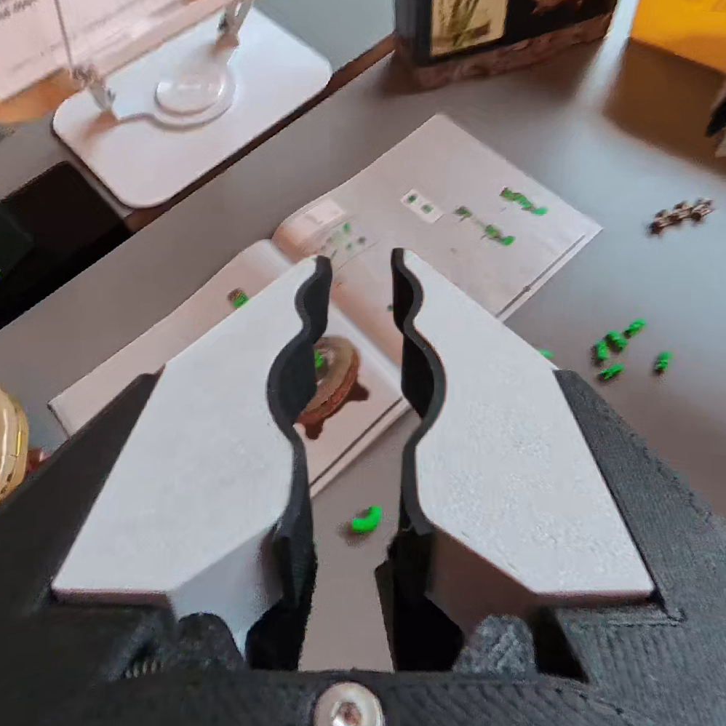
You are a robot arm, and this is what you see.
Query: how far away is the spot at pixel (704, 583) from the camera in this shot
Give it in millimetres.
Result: Roughly 67mm.
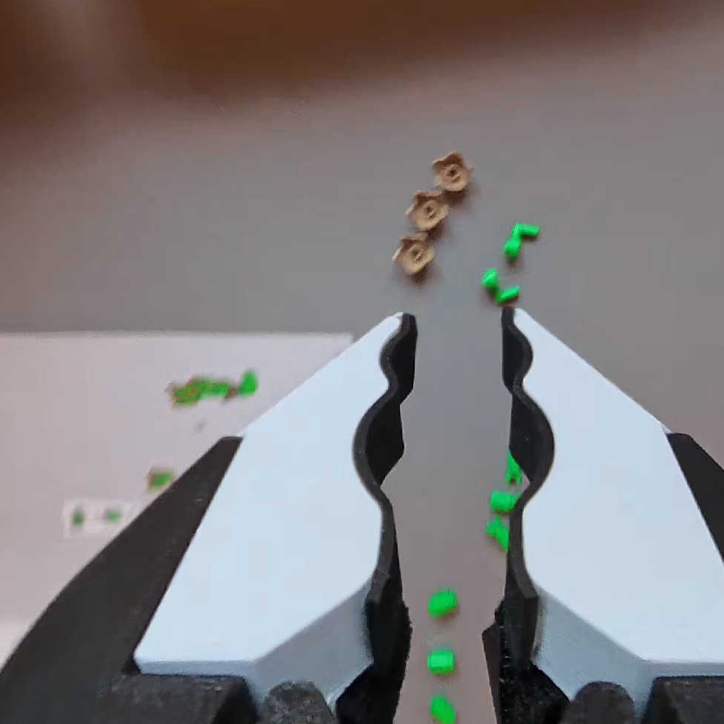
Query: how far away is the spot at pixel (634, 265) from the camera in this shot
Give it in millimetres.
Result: Roughly 219mm.
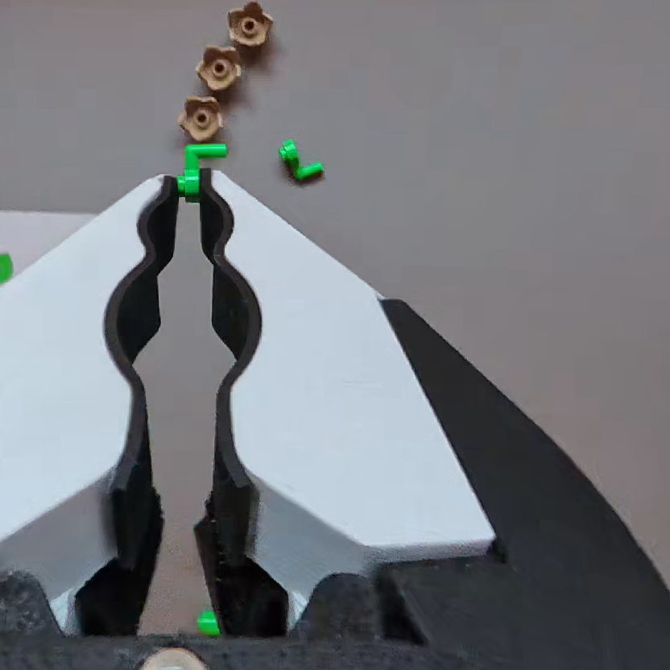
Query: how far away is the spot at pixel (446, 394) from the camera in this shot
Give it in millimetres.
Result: Roughly 87mm.
